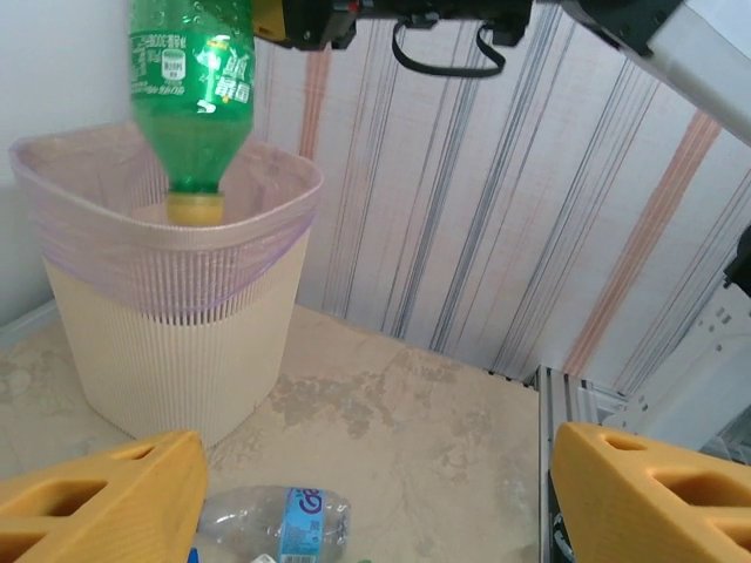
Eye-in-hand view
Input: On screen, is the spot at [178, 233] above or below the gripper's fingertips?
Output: In the image, the spot at [178, 233] is above the gripper's fingertips.
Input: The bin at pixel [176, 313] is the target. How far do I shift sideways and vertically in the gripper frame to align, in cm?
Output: Move 17.0 cm to the left and 12.7 cm down.
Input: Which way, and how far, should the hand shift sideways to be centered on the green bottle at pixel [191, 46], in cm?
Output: 9.2 cm to the left, approximately.
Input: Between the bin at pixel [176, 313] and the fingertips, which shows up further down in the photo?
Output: In the photo, the fingertips appear further down.
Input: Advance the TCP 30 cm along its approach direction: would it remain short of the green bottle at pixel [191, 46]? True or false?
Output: false
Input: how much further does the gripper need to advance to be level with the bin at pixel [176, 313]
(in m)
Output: Approx. 0.268 m.
